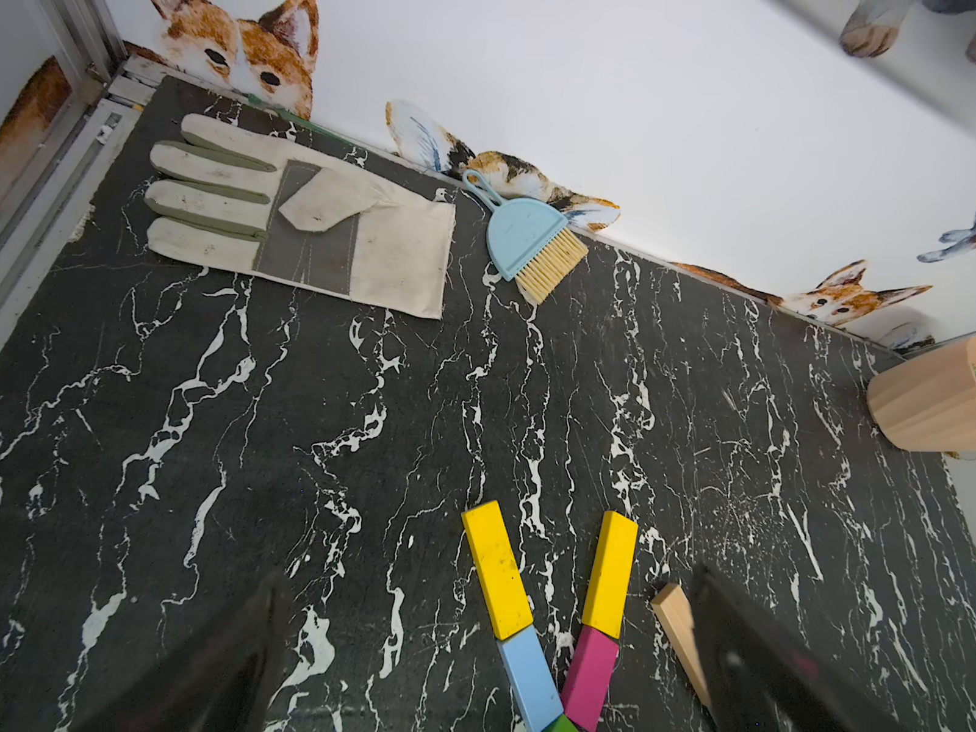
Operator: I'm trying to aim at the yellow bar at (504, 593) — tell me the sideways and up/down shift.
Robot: right: 0.8 cm, then down: 20.7 cm
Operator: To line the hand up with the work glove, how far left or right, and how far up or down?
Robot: left: 19.5 cm, then up: 3.4 cm
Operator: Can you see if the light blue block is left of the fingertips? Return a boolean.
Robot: false
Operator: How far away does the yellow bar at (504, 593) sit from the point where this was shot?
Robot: ~31.5 cm
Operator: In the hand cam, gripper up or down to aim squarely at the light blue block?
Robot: down
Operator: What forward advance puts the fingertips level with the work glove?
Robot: ~31.0 cm
